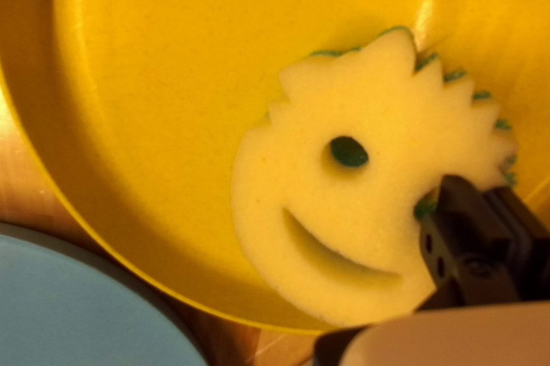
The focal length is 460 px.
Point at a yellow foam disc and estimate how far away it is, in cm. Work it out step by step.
Location: (340, 194)
Edges: (281, 296), (437, 58)
Apparent size = sqrt((437 - 281)^2 + (296 - 58)^2) = 285 px
Actual size ≈ 9.5 cm
Depth = focal length * actual size / apparent size = 460 * 9.5 / 285 = 15.3 cm
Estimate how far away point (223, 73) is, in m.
0.183
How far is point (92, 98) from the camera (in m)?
0.184
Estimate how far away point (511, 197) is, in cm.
13.3
